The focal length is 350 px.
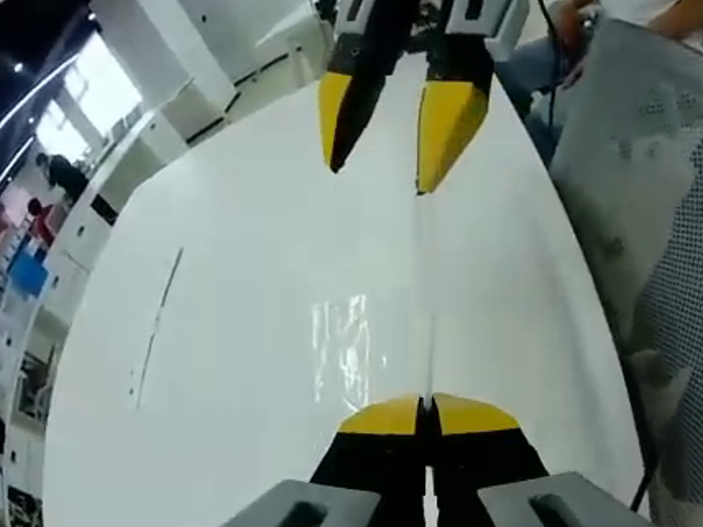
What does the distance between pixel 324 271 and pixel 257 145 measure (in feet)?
1.425

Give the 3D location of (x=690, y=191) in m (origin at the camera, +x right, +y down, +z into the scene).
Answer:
(0.205, -0.040, 0.132)

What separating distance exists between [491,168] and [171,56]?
436.2 centimetres

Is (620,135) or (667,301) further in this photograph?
(620,135)

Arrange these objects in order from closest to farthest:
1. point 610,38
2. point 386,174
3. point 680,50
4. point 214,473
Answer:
point 680,50
point 610,38
point 214,473
point 386,174

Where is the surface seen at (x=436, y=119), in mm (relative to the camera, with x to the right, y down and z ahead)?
(33, -59, 131)

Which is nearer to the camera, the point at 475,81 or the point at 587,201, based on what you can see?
the point at 475,81

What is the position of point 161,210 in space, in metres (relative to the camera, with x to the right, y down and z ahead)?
(-0.488, -0.118, 0.780)

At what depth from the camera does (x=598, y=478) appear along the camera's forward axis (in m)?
0.150

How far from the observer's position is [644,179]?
0.175m

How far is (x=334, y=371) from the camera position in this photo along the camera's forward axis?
0.300m

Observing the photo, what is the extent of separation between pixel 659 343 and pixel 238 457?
1.232 feet

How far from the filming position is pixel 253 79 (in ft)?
13.902

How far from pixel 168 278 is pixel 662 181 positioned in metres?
0.674

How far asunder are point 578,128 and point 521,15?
0.635 feet

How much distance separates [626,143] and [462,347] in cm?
20.6

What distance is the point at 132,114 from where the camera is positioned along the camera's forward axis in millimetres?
3787

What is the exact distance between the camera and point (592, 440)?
0.167 metres

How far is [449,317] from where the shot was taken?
27.5 cm

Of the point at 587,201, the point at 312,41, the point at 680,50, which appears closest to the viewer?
the point at 680,50

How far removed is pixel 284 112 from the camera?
2.377 feet

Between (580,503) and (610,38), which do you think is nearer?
(580,503)

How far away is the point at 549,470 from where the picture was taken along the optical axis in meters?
0.172
